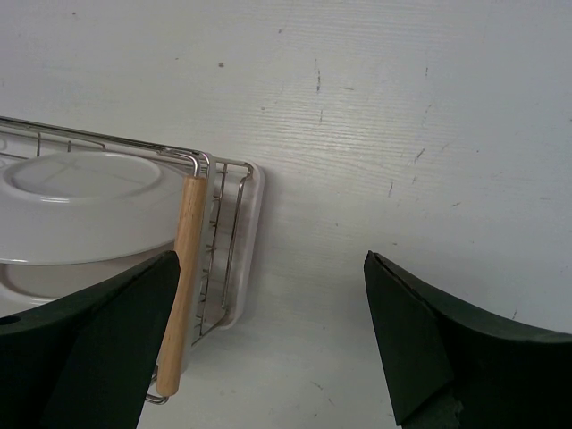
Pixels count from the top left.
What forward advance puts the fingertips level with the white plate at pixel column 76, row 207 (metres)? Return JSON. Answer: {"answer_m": 0.070}
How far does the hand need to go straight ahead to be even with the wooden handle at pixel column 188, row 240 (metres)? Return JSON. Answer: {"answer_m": 0.043}
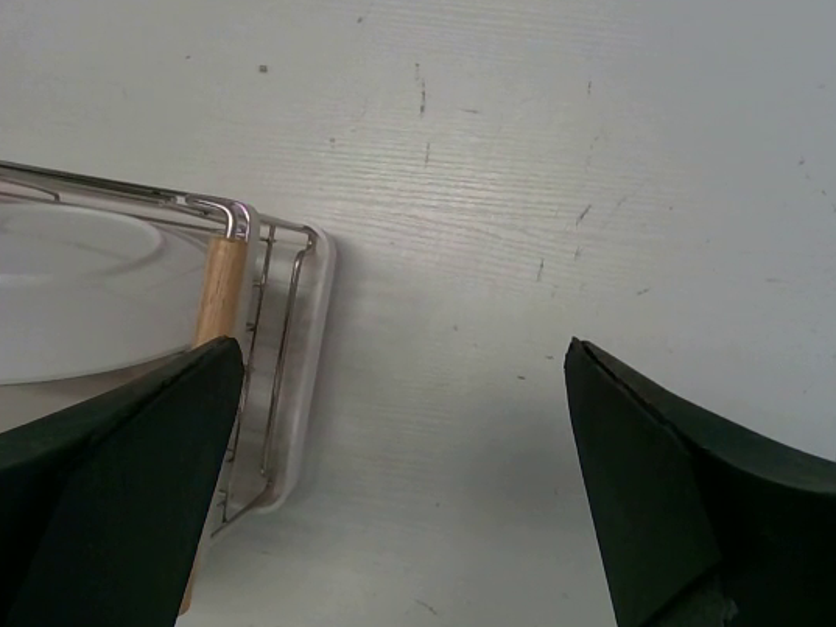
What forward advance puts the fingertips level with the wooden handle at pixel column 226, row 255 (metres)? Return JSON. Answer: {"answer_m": 0.067}
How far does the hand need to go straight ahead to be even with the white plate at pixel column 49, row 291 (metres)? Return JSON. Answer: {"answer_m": 0.067}
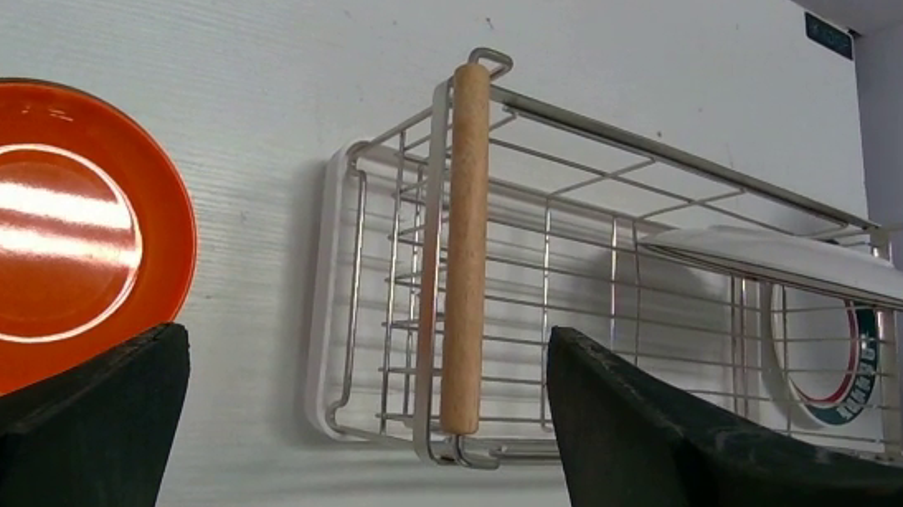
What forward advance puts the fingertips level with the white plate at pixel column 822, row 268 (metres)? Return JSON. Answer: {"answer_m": 0.150}
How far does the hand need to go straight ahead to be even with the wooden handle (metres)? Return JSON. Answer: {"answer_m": 0.087}
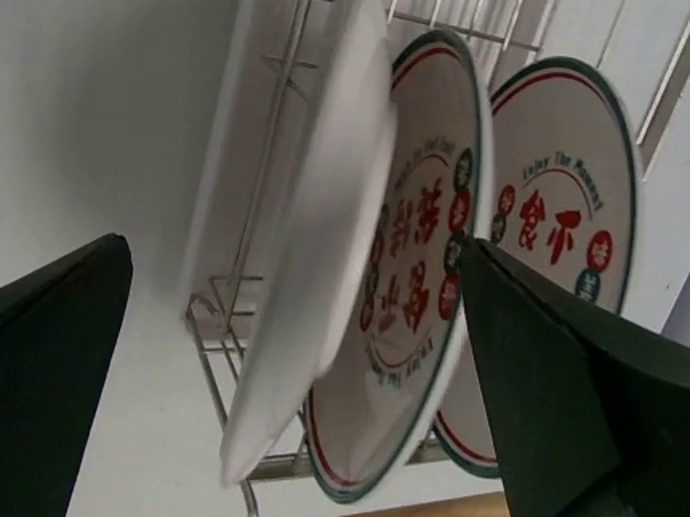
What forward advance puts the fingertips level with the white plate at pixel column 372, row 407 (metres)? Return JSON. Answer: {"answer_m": 0.005}
